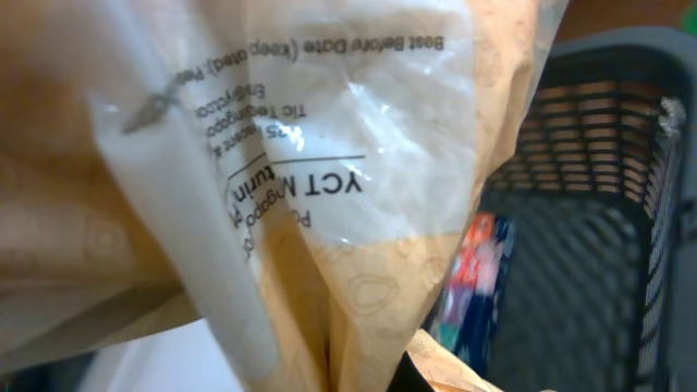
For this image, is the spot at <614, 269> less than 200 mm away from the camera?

no

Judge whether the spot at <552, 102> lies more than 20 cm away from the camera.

yes

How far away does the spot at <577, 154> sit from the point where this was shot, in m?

0.404 m

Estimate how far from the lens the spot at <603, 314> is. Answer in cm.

42.5 cm

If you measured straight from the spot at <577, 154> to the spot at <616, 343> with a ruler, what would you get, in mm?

225 mm

